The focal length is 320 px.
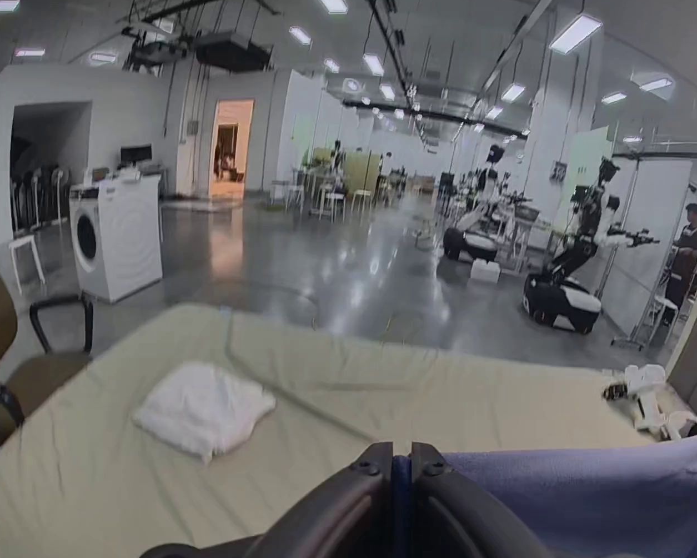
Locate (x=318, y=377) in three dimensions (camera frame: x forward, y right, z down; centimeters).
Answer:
(77.3, -8.1, 24.6)

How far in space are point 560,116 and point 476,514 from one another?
6418 mm

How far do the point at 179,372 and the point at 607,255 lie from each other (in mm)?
3935

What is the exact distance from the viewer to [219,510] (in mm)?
403

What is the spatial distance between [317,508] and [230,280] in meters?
2.73

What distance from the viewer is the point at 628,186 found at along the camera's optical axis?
2.40m

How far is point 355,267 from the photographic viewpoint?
3.22 meters

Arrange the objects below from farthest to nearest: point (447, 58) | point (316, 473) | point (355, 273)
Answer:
point (447, 58)
point (355, 273)
point (316, 473)

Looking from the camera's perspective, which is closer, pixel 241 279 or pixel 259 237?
pixel 241 279

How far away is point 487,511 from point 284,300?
90.94 inches

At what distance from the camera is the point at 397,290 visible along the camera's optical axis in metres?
2.69

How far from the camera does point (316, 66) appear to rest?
20.769 feet

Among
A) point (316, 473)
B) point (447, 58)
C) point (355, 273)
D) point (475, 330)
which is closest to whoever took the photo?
point (316, 473)

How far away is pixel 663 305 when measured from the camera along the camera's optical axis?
2109 mm

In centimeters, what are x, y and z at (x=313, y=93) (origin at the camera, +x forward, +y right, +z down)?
(643.9, -93.8, -420.8)

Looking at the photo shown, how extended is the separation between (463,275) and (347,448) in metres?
3.04

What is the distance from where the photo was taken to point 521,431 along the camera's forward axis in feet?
1.98

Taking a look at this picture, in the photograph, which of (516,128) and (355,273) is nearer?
(355,273)

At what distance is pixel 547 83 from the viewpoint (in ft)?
13.91

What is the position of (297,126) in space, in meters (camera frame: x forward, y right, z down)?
(6.468, -1.214, -3.346)

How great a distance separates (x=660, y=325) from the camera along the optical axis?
2.27 meters

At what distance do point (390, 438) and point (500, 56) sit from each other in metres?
7.05

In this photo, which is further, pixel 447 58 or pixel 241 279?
pixel 447 58
